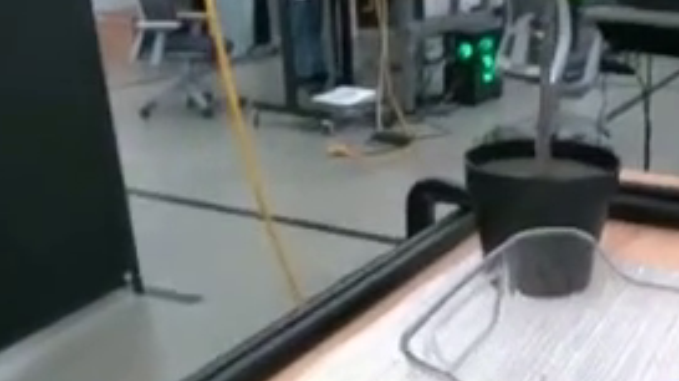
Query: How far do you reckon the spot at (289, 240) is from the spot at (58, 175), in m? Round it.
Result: roughly 0.9 m
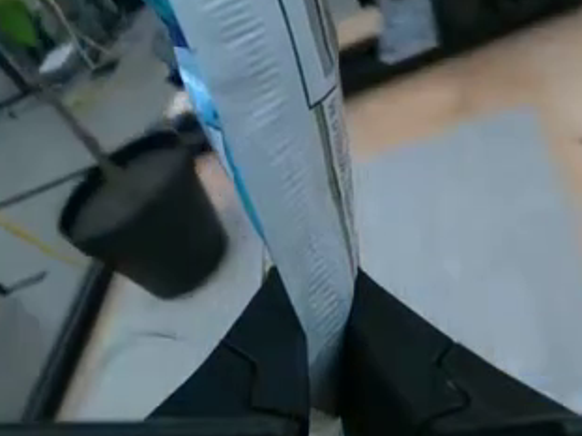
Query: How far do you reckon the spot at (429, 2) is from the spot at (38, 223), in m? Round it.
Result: roughly 2.6 m
